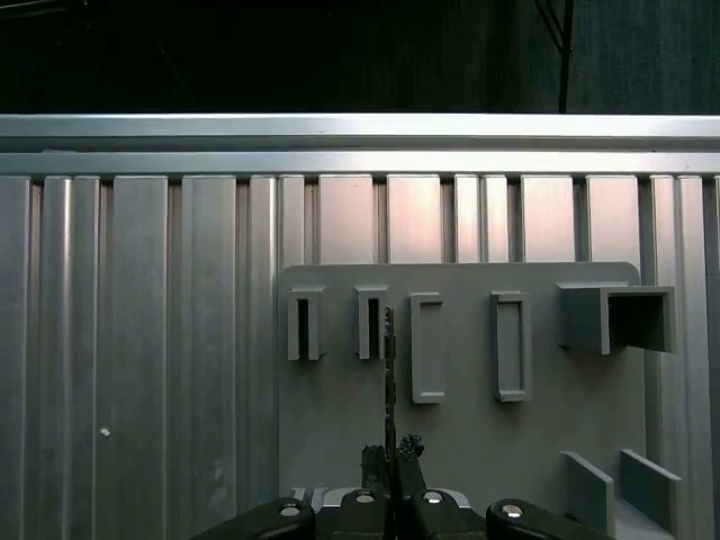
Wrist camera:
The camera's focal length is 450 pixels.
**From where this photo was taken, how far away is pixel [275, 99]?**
Maybe 42.3 inches.

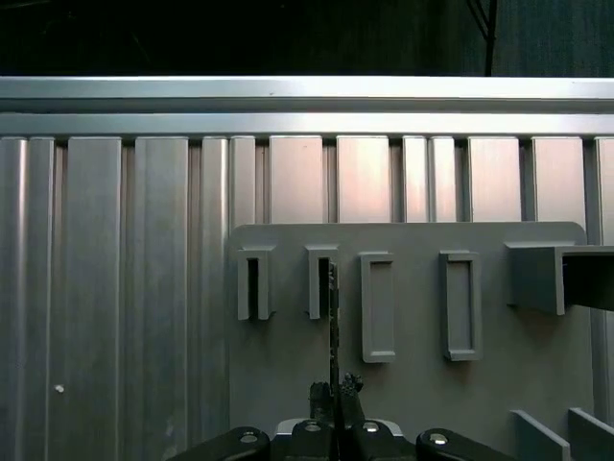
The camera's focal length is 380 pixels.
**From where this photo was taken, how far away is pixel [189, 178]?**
Maybe 8.8 inches.

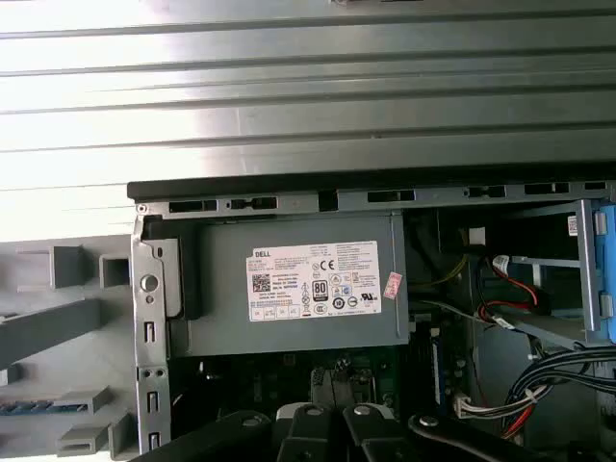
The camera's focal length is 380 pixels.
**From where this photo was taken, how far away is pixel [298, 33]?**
Maybe 15.2 inches.

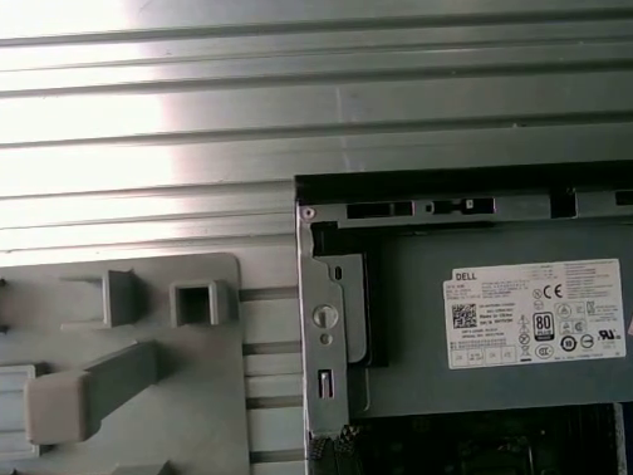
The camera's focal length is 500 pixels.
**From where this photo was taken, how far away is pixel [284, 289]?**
Maybe 14.4 inches.

